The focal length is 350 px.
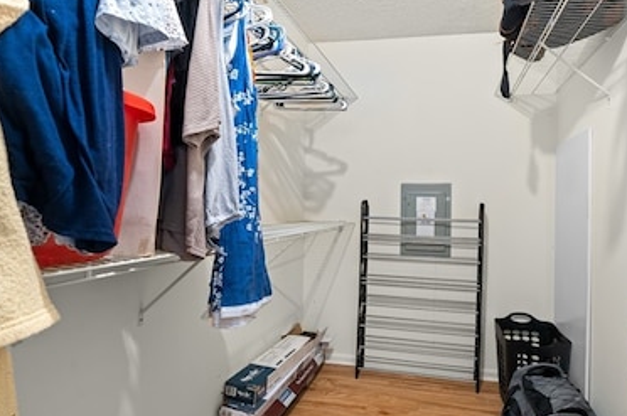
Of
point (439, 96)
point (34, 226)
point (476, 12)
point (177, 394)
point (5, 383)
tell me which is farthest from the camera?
point (439, 96)

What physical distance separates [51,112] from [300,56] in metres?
1.10

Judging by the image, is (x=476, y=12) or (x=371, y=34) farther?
(x=371, y=34)

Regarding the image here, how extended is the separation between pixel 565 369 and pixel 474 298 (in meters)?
0.61

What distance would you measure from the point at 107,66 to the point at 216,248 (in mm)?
492

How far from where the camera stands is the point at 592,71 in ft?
4.30

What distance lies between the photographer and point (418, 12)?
75.7 inches

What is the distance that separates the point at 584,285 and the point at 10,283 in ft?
5.83

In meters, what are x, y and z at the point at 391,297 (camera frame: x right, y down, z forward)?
(0.56, 0.59, 2.28)

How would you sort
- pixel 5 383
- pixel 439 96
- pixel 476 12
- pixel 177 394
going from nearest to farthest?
1. pixel 5 383
2. pixel 177 394
3. pixel 476 12
4. pixel 439 96

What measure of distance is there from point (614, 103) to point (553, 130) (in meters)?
0.86

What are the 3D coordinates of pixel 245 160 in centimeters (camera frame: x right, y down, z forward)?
(-16, -13, 102)

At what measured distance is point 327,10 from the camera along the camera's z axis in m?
2.05

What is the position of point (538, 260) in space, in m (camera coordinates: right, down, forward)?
(1.40, 0.32, 1.93)

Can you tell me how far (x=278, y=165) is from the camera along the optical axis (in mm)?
2229

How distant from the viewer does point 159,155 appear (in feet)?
2.61

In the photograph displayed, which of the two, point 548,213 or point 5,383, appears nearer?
point 5,383

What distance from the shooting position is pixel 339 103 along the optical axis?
220 centimetres

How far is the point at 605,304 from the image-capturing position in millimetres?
1158

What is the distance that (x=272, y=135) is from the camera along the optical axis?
2160mm

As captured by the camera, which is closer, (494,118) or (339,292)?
(494,118)

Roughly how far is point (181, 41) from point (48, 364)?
2.88 feet

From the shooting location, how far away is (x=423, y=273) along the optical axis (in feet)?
7.21
